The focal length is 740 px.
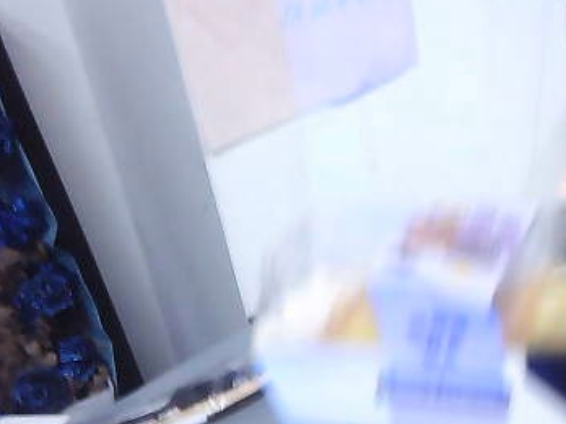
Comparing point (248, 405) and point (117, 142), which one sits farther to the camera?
point (117, 142)

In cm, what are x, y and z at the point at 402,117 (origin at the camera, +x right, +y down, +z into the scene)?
(13.2, -10.4, 81.4)

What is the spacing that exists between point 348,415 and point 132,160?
0.578 metres

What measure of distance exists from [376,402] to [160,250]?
603mm

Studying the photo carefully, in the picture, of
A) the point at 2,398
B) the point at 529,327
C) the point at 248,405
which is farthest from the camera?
the point at 2,398

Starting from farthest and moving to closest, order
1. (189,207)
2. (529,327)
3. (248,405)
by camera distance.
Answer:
(189,207)
(248,405)
(529,327)

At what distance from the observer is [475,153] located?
2.981 ft

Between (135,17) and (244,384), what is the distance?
1.137ft

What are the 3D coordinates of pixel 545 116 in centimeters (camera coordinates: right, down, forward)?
(35.8, -13.1, 99.3)

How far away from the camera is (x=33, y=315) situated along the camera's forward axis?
0.645 m

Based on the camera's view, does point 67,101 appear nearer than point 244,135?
No

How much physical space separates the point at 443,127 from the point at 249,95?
28.3 centimetres

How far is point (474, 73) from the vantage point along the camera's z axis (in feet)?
2.886

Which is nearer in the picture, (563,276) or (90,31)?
(563,276)

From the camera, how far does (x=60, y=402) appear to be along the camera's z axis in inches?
24.76

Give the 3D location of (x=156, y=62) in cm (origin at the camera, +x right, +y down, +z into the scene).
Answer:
(-10.9, -13.0, 66.2)

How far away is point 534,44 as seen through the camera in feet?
3.113

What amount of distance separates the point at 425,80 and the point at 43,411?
1.703ft

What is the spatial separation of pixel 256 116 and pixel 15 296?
26.2 centimetres

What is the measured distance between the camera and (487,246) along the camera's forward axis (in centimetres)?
22.6

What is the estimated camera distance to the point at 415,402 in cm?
22.8

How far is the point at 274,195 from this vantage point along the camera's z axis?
0.717 m

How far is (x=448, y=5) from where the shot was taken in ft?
2.719
